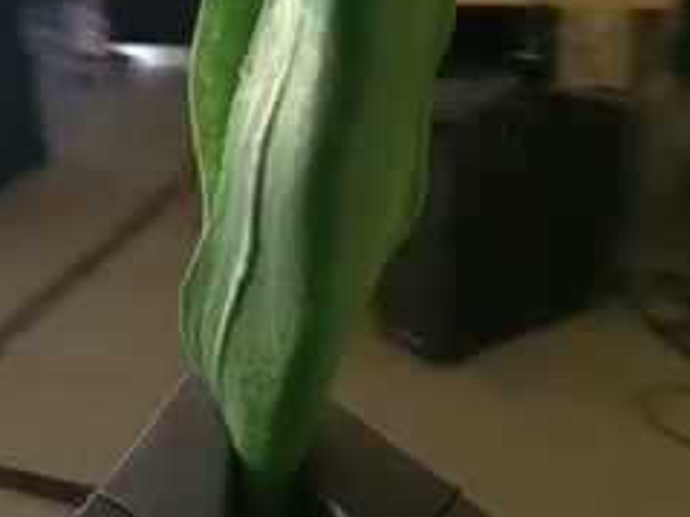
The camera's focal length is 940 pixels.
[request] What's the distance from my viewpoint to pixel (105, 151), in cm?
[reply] 393.5 cm
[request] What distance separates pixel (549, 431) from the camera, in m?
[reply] 2.216 m
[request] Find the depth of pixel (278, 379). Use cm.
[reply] 8.4 cm
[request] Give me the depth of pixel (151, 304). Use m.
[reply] 2.708 m
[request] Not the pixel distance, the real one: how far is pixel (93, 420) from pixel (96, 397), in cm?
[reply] 10.0 cm
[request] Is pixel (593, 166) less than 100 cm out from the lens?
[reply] Nope
